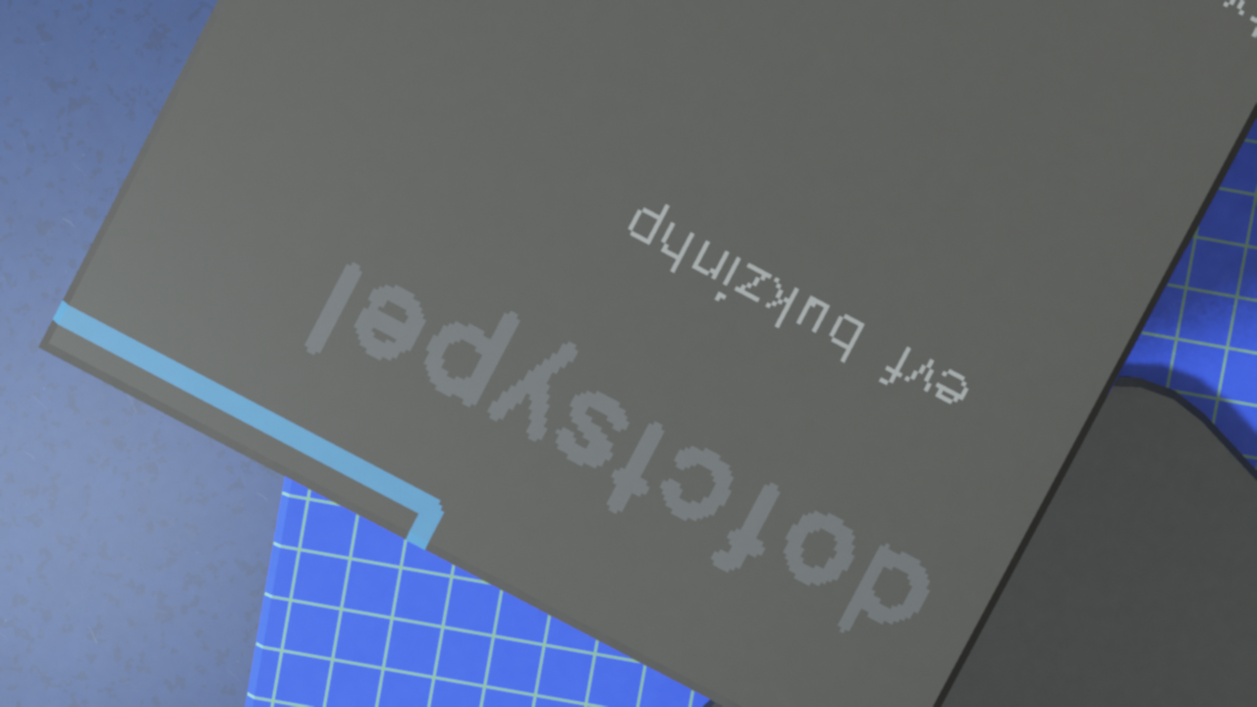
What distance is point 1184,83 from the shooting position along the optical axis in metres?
0.112

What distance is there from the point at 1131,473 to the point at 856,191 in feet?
0.764

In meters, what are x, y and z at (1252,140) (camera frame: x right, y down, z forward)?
(0.134, -0.046, 0.333)

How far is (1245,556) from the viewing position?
0.325 meters

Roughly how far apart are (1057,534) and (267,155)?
0.248 meters

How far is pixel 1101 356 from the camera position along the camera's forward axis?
11.3 centimetres

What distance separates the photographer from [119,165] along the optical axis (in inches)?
49.38

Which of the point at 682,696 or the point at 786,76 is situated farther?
the point at 682,696

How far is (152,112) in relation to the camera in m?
1.253

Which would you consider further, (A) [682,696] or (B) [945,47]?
(A) [682,696]

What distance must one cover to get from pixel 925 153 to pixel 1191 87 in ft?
0.065

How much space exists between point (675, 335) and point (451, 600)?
0.233 metres

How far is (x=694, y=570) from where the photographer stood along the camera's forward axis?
0.113m

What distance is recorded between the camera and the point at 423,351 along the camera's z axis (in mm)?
113

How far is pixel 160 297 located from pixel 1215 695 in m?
0.276

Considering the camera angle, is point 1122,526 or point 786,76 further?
point 1122,526

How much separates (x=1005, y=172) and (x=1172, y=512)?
23.4 cm

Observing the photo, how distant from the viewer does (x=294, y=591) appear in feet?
1.099

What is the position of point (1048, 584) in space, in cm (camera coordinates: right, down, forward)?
(8.8, 4.9, 32.5)

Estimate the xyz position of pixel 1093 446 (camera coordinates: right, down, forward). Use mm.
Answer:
(97, 19, 324)

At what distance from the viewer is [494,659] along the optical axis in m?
0.335
